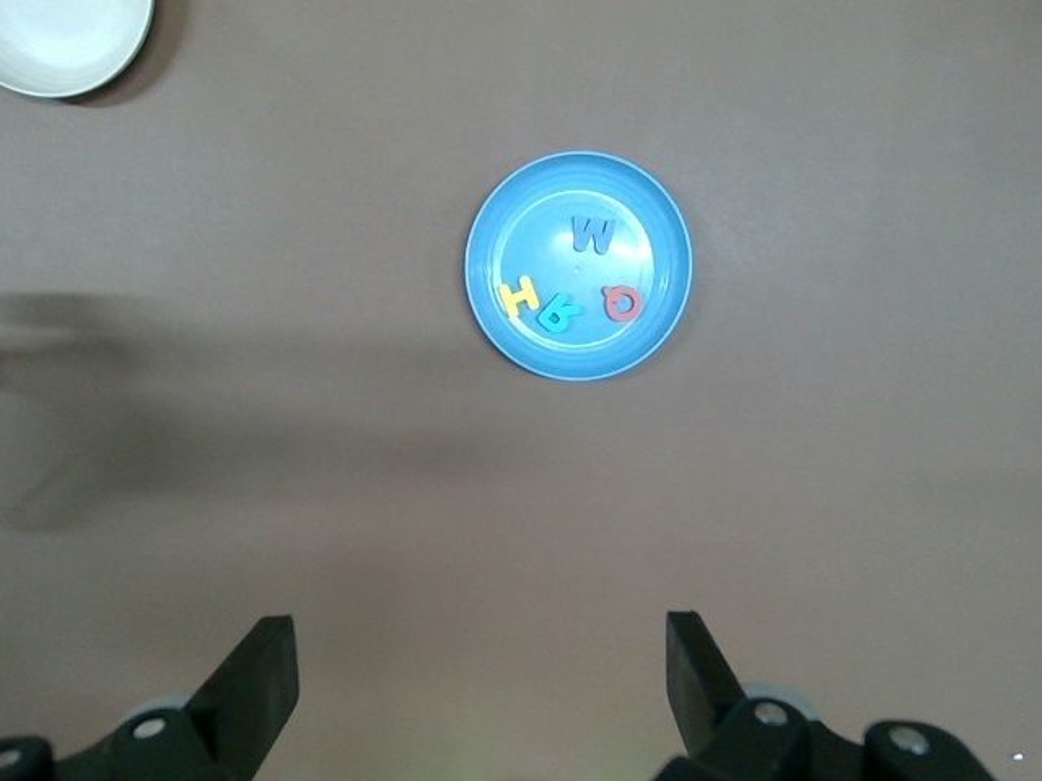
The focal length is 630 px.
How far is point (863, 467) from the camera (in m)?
0.594
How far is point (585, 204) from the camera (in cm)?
55.7
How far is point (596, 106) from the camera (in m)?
0.548
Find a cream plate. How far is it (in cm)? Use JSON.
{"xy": [64, 34], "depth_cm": 55.3}
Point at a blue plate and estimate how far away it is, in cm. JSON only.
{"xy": [652, 244], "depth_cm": 56.0}
